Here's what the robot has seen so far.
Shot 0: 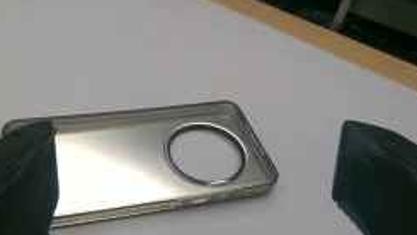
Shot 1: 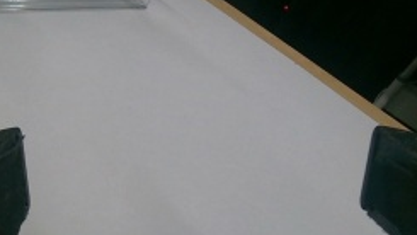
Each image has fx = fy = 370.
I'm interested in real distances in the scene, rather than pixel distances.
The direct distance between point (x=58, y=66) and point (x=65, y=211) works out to 13 cm.
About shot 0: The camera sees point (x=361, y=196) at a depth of 9 cm.
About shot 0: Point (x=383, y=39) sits 191 cm from the camera.
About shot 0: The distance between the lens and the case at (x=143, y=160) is 24 cm.
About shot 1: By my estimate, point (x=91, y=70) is 29 cm from the camera.
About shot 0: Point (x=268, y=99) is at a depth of 31 cm.
